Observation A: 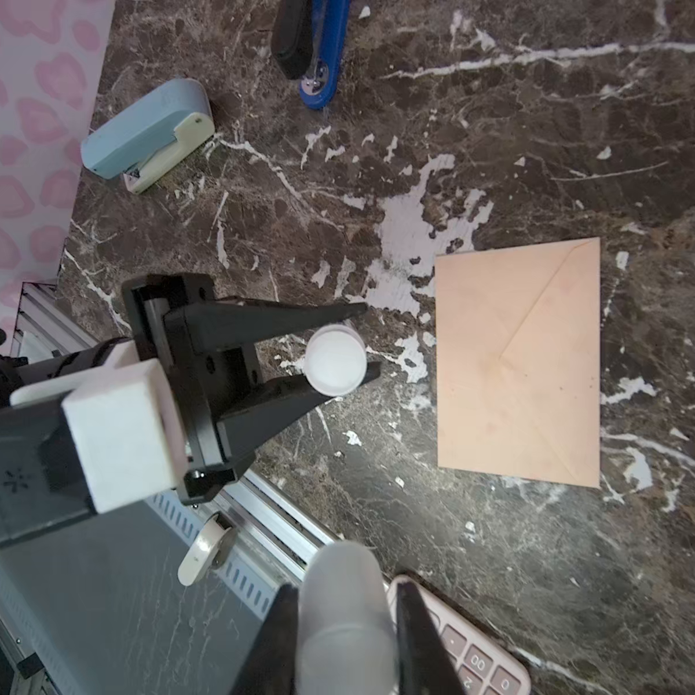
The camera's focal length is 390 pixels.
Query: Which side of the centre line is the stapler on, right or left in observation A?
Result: Left
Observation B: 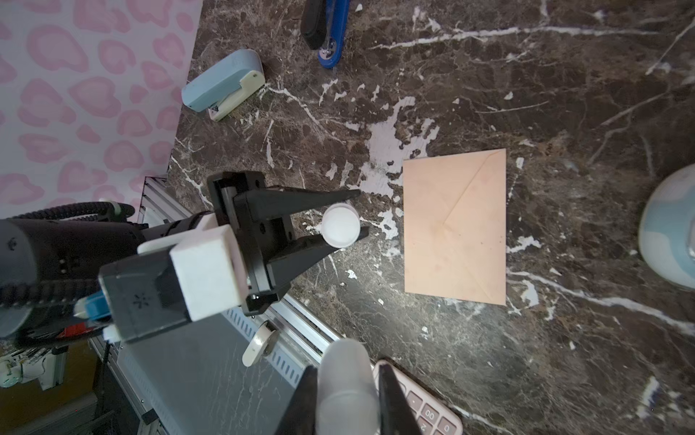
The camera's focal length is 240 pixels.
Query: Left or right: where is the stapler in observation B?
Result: Left
